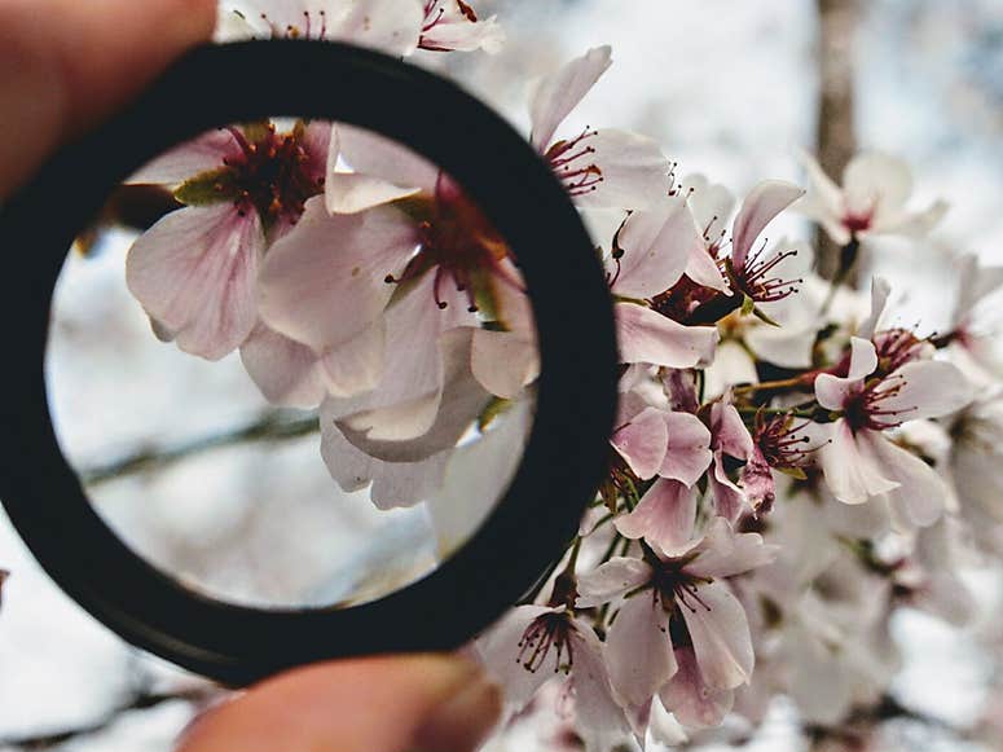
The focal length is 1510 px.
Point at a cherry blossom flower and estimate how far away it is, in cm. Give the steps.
Location: (223, 228)
Edge pixels: (166, 337), (298, 122)
Size in pixels = sqrt((298 - 166)^2 + (337 - 122)^2) = 252 px
Actual size: about 2.6 cm
Distance from the camera = focal length * actual size / size in pixels = 1510 * 2.6 / 252 = 15.6 cm
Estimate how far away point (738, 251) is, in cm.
16.8
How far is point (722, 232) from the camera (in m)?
0.170
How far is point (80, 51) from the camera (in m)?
0.138
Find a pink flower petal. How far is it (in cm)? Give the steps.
Location: (334, 273)
Edge pixels: (269, 326), (405, 216)
Size in pixels = sqrt((405 - 269)^2 + (326 - 216)^2) = 175 px
Actual size: about 1.7 cm
Distance from the camera = focal length * actual size / size in pixels = 1510 * 1.7 / 175 = 14.7 cm
